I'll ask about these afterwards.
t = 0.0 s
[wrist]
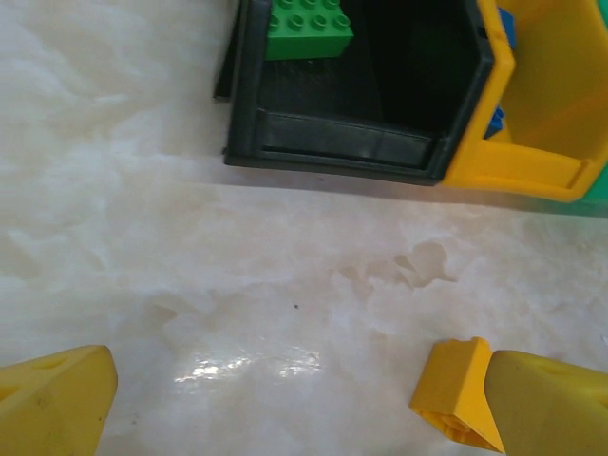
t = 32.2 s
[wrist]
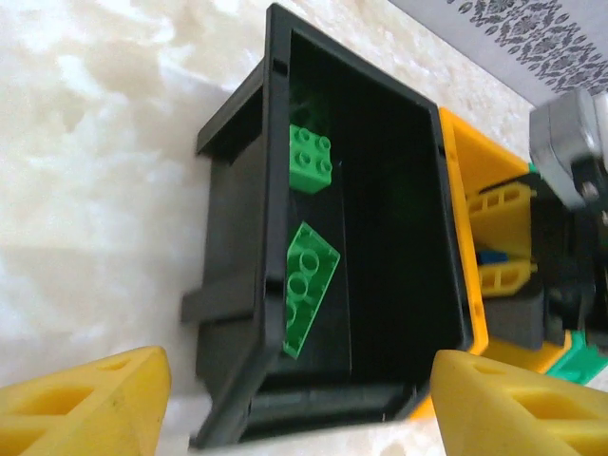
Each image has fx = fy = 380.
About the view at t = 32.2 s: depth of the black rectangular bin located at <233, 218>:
170 mm
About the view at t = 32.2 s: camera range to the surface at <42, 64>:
172 mm
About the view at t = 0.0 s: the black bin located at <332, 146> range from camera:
177 mm
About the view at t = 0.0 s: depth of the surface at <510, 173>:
220 mm
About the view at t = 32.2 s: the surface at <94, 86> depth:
184 mm
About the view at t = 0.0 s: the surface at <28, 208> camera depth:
153 mm
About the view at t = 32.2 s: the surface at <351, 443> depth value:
218 mm
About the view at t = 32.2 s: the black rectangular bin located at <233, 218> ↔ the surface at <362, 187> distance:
118 mm
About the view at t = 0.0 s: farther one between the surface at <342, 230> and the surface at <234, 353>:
the surface at <342, 230>
